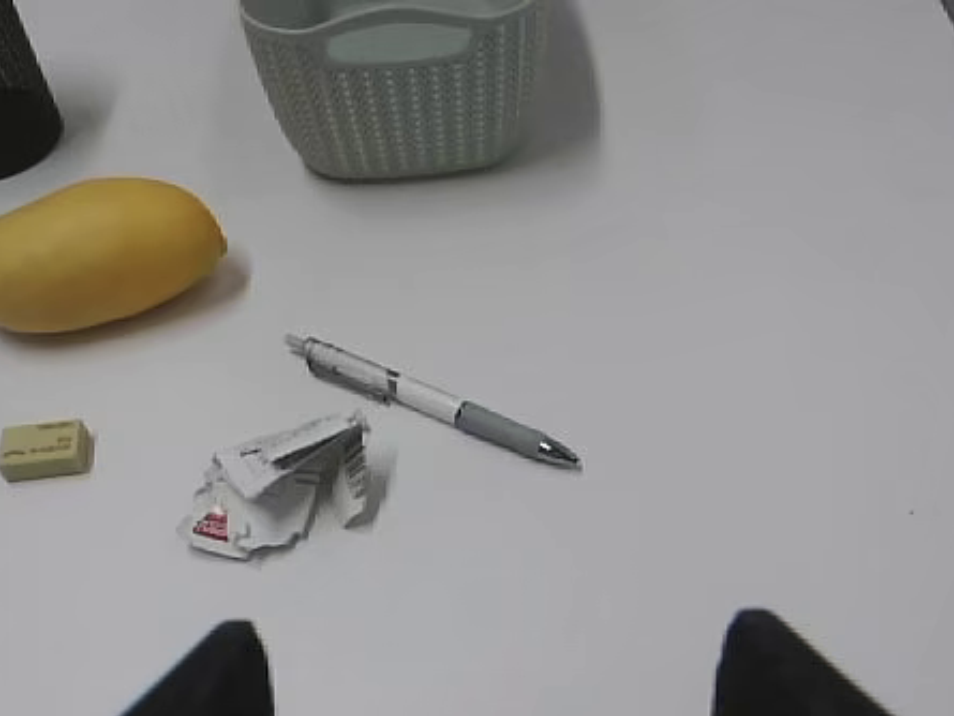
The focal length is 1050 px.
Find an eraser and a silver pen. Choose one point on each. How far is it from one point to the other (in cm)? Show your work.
Eraser: pixel (52, 449), depth ~ 42.8 cm
Silver pen: pixel (337, 365), depth ~ 45.4 cm
Difference in the image plane ~ 11.7 cm
Depth difference = 45.4 - 42.8 = 2.6 cm
Total distance = sqrt(difference in the image plane**2 + depth difference**2) = sqrt(11.7**2 + 2.6**2) = 12.0 cm
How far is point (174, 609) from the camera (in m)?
0.39
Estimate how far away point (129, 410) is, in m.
0.45
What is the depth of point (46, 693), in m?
0.37
